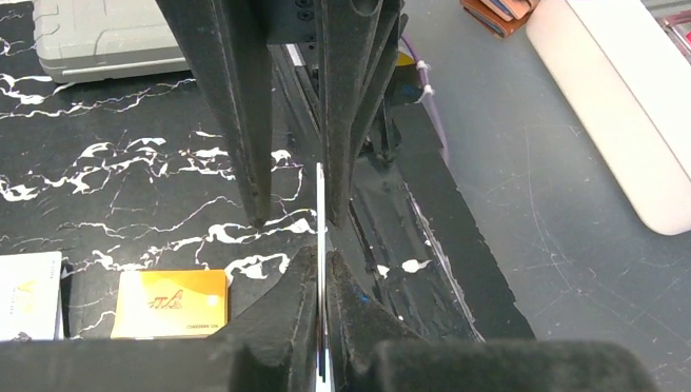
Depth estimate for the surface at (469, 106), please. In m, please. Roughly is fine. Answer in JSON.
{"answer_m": 0.55}
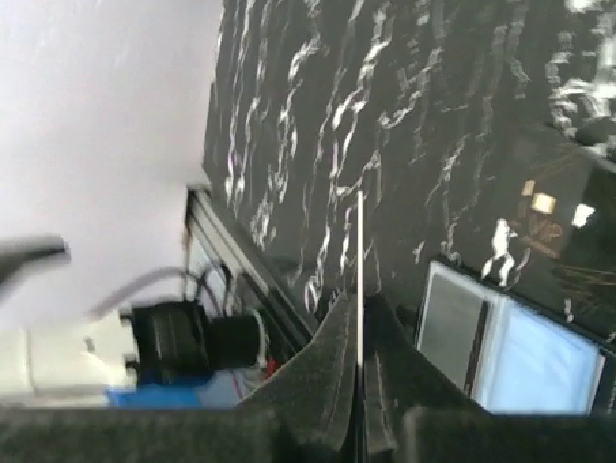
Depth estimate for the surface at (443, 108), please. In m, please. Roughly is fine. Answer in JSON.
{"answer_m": 0.39}
